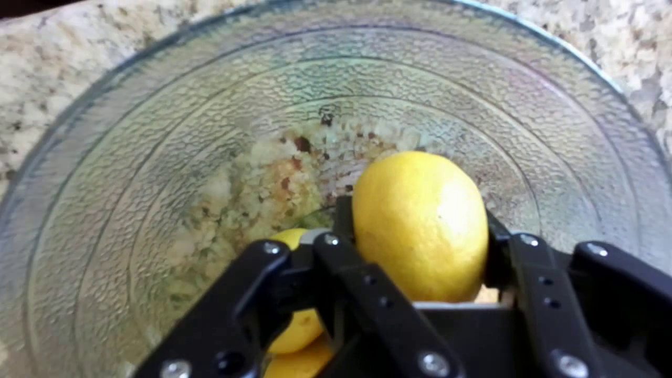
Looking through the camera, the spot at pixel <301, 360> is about 208 millimetres away.
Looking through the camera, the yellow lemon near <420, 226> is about 127 millimetres away.
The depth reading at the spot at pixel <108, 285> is 185 millimetres.
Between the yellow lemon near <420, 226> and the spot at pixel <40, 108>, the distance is 217 millimetres.
